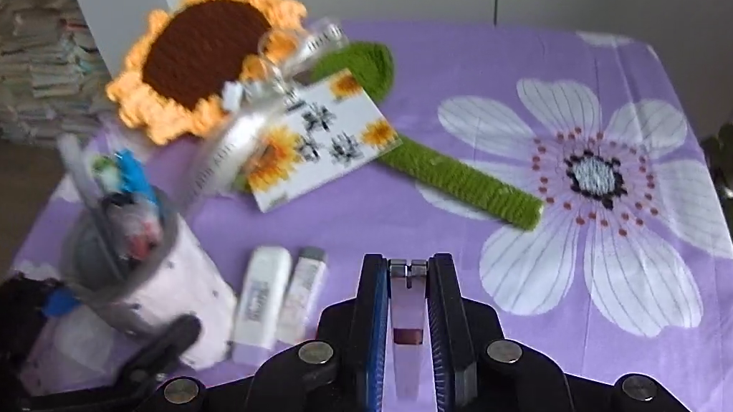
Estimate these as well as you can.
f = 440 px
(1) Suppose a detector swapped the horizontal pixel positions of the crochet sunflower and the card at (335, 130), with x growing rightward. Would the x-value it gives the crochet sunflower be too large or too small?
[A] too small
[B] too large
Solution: B
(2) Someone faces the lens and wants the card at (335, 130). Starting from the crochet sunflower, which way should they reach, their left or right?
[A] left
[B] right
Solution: A
